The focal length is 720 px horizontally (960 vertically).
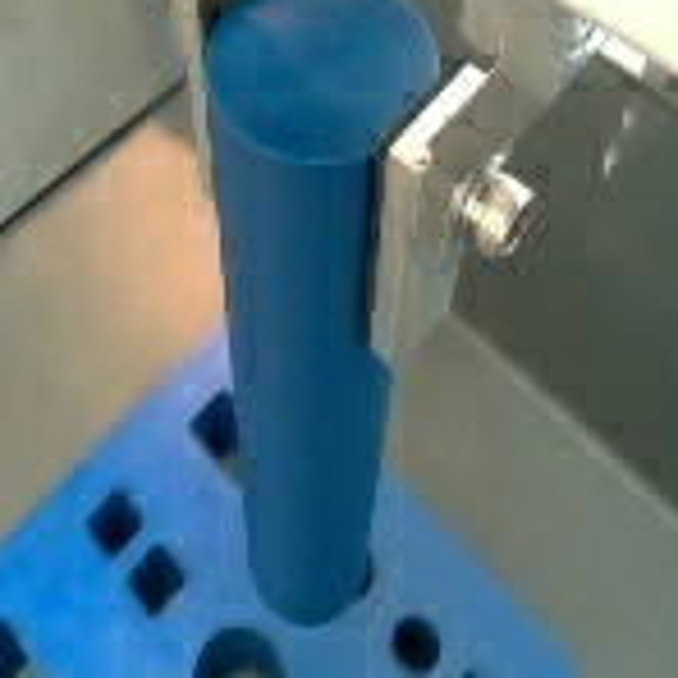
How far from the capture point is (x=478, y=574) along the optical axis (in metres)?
0.343

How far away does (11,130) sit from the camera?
0.496 m

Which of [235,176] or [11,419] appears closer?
[235,176]

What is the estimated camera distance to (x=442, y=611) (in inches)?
13.13

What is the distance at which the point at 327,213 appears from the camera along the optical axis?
120mm

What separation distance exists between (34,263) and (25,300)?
0.025 m

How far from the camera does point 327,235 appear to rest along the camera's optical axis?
123 millimetres

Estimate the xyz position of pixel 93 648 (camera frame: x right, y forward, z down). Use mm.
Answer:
(-112, 314, 106)

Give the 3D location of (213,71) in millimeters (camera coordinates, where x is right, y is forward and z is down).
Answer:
(-21, 122, -34)

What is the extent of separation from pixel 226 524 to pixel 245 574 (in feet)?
0.073

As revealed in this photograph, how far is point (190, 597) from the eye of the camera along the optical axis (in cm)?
32.9

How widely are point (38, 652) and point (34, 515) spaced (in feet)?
0.179

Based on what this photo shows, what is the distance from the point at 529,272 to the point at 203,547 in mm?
215

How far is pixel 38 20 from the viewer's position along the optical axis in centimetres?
49.8

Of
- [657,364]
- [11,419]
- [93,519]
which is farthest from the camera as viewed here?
[11,419]

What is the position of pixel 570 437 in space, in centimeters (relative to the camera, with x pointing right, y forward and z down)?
(13.8, 43.9, 4.5)

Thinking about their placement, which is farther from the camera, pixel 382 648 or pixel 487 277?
pixel 487 277

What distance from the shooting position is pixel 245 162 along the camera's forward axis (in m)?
0.118

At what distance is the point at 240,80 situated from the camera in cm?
12.0

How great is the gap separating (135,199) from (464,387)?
0.257 m

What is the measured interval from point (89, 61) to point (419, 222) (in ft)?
1.580

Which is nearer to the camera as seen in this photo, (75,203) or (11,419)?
(11,419)

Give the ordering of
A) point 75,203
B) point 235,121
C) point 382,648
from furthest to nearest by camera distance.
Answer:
point 75,203 > point 382,648 > point 235,121
